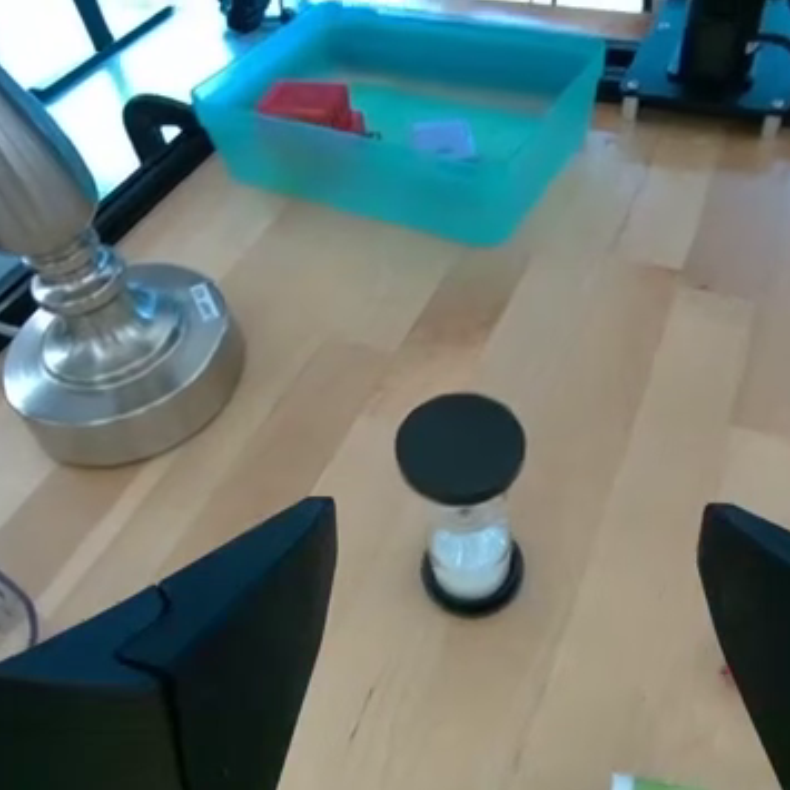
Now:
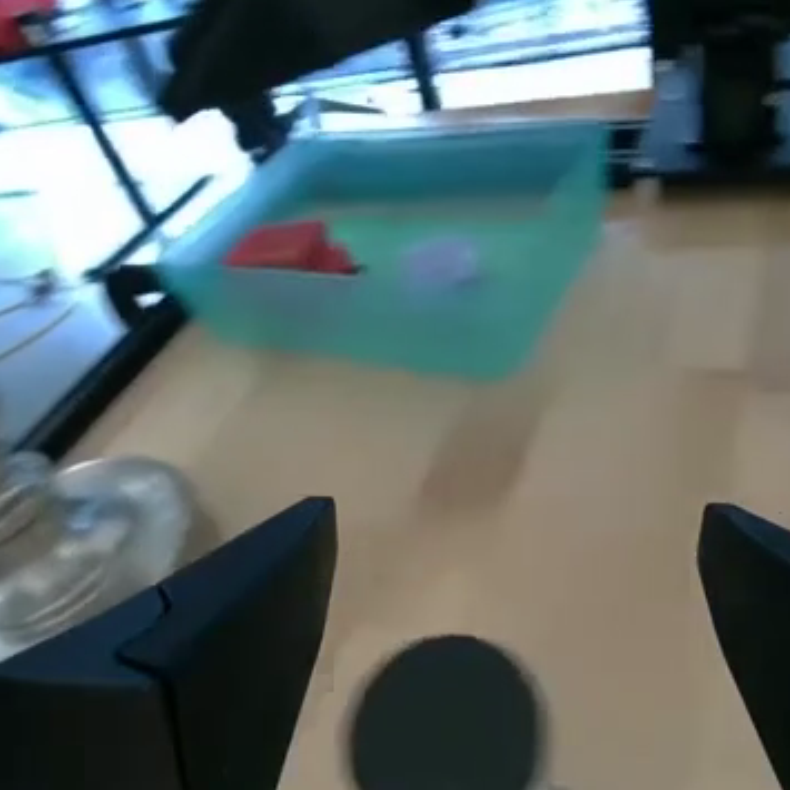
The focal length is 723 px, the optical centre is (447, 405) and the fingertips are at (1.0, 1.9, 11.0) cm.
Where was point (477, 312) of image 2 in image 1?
[476, 190]
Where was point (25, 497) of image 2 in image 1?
[106, 281]
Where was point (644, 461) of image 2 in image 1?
[595, 331]
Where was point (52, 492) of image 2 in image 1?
[122, 282]
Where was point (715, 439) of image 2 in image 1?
[652, 322]
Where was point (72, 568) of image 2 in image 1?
[131, 348]
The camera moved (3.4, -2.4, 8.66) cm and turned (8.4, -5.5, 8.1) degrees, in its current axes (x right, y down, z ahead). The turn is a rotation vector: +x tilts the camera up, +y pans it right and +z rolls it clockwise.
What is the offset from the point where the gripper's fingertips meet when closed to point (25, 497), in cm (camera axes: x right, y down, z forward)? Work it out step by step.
In image 1: (106, 281)
Lens distortion: small
With the camera's turn undone = (106, 281) rotated by (-8.4, 5.5, -8.1) degrees = (184, 433)
Shift in x = 184 - 25 = 159 px
Pixels from centre = 184 - 447 = -263 px
Depth = (focal length × move right - pixels from centre × move ahead) / shift = (723 × 3.4 - (-263) × 8.66) / 159 = (2458.2 - (-2277.58)) / 159 = 4735.78 / 159 = 29.8 cm
Right of the camera ≈ -17.6 cm
Down from the camera ≈ 3.8 cm
Offset = (right, down, depth) - fingertips = (-17.6, 3.8, 29.8) - (1.0, 1.9, 11.0) = (-18.6, 1.9, 18.8) cm
Between the fingers? no
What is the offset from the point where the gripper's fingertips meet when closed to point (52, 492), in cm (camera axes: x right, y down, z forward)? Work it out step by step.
In image 1: (122, 282)
Lens distortion: small
With the camera's turn undone = (122, 282) rotated by (-8.4, 5.5, -8.1) degrees = (199, 431)
Shift in x = 199 - 52 = 147 px
Pixels from centre = 199 - 447 = -248 px
Depth = (focal length × move right - pixels from centre × move ahead) / shift = (723 × 3.4 - (-248) × 8.66) / 147 = (2458.2 - (-2147.68)) / 147 = 4605.88 / 147 = 31.3 cm
Right of the camera = (x - centre x) × depth / focal length = (52 - 447) × 31.3 / 723 = -17.1 cm
Down from the camera = (y - centre y) × depth / focal length = (492 - 405) × 31.3 / 723 = 3.8 cm
Offset = (right, down, depth) - fingertips = (-17.1, 3.8, 31.3) - (1.0, 1.9, 11.0) = (-18.1, 1.9, 20.3) cm
Between the fingers? no
